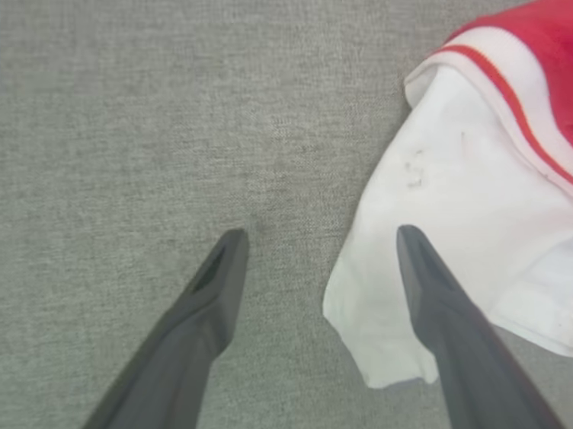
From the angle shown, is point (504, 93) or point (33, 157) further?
point (33, 157)

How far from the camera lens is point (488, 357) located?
62mm

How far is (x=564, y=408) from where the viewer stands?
13.9 cm

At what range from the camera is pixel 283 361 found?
139mm

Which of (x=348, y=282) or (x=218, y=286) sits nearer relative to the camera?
(x=218, y=286)

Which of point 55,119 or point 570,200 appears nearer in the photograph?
point 570,200

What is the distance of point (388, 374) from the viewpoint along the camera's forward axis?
5.18 inches

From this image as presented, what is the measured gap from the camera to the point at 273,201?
0.466ft

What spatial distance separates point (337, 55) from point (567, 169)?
0.099m

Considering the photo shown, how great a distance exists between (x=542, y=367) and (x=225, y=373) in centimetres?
12.6

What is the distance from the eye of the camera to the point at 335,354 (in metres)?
0.139

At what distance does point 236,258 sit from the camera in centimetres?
9.5

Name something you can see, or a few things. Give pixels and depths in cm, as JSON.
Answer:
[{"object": "garment", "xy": [464, 201], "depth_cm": 12.5}]

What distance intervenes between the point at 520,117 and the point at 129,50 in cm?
14.6

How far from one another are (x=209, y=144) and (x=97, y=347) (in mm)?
81

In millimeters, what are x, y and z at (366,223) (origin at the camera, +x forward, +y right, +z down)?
(128, 27, 3)

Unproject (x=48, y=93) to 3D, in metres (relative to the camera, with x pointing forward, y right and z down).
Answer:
(0.149, -0.088, -0.045)

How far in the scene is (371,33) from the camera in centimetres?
15.0
